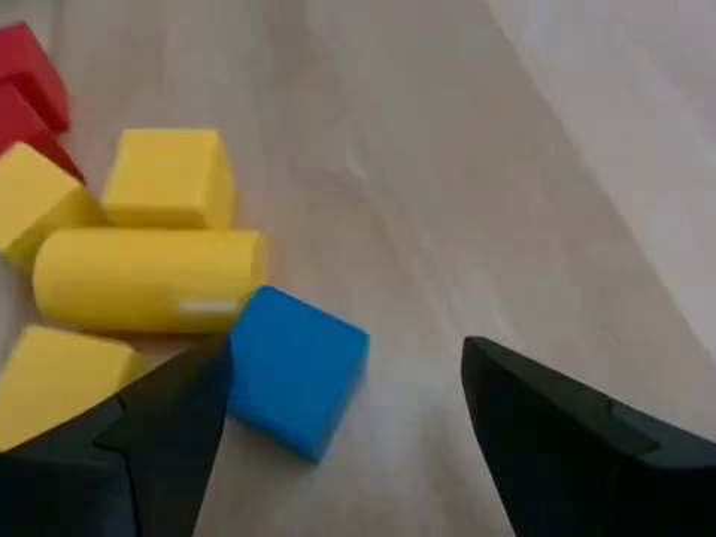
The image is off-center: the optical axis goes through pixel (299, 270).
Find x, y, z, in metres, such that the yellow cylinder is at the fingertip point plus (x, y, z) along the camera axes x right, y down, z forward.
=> -0.053, -0.015, 0.021
